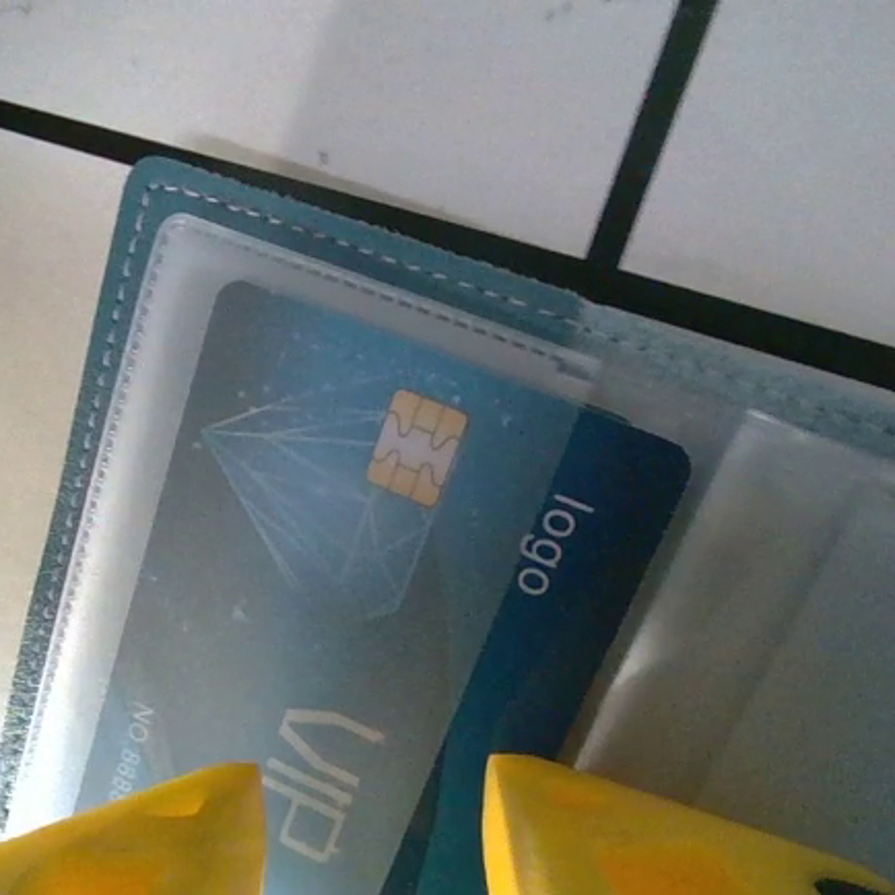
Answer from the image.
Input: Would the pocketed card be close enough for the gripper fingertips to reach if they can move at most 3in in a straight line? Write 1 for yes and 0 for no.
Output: 1
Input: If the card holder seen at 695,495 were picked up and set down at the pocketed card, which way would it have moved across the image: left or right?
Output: left
